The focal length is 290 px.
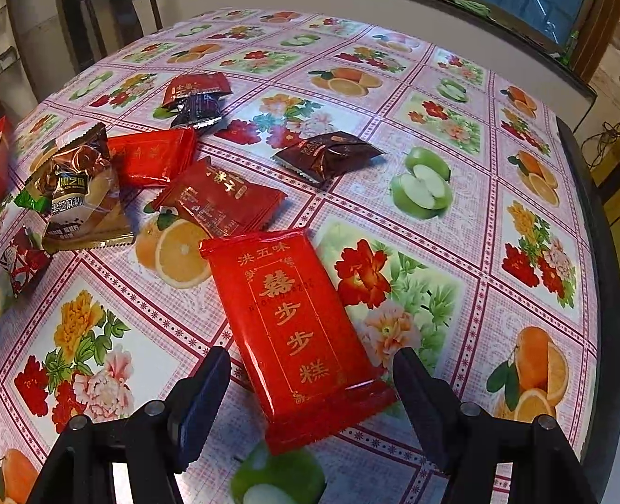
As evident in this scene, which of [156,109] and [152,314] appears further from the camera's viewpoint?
[156,109]

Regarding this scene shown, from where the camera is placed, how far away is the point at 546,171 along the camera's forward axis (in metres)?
0.25

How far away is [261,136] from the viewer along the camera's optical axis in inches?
8.64

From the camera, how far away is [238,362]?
0.427ft

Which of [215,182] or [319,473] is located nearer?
[319,473]

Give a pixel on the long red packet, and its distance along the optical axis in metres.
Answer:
[297,326], 0.128 metres

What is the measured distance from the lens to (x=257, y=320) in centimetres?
12.7

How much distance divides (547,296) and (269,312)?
205 millimetres

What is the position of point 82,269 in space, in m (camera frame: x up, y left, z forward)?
(-0.008, 0.152, 0.146)

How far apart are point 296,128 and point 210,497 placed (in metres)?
0.26

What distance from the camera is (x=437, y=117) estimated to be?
0.27 metres

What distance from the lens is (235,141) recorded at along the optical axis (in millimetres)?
214

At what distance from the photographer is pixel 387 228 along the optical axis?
7.04 inches

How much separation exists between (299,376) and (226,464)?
5.8 centimetres

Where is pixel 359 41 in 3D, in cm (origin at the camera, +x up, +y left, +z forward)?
(36.5, -8.3, 39.0)

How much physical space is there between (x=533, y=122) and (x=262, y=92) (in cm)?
42.6

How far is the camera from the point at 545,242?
7.52 inches

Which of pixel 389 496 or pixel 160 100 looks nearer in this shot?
pixel 389 496
